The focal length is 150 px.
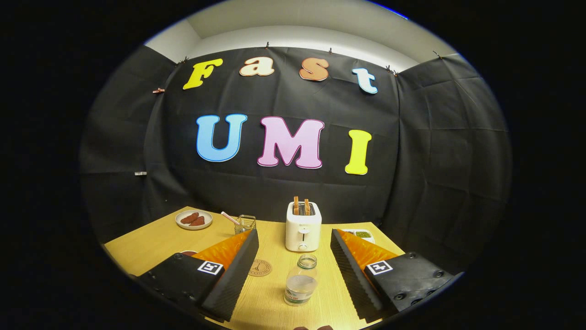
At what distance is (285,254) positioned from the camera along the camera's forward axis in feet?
1.46

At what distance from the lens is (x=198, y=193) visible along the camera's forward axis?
0.76m

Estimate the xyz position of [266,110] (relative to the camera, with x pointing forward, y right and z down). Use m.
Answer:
(0.744, -0.166, -0.377)

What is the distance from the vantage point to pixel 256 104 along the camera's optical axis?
73.9cm

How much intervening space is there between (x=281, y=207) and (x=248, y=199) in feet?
0.61

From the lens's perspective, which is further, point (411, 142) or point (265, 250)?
point (411, 142)

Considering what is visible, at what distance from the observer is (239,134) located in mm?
740

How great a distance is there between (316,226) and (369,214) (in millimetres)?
561

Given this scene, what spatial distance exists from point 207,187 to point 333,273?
2.598ft

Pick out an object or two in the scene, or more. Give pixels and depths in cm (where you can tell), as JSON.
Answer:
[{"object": "round brown coaster", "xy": [260, 267], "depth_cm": 34.6}, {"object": "white tray", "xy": [360, 234]}, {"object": "clear uncapped bottle", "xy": [301, 280]}, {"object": "clear glass cup", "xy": [246, 223]}, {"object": "white toaster", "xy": [303, 226], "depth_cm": 44.7}, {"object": "plate", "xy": [193, 219], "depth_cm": 56.1}]

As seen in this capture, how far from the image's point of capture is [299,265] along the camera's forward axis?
7.99 inches

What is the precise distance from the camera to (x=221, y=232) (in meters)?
0.54

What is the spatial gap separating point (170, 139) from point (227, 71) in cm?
64.5

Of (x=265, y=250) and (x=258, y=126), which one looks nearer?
(x=265, y=250)

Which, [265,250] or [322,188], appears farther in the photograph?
[322,188]

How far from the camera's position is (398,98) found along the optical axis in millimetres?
781

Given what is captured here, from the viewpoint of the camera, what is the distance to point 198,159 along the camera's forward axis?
73.6 centimetres

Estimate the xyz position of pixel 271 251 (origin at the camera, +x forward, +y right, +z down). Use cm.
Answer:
(45.3, -8.9, 32.6)
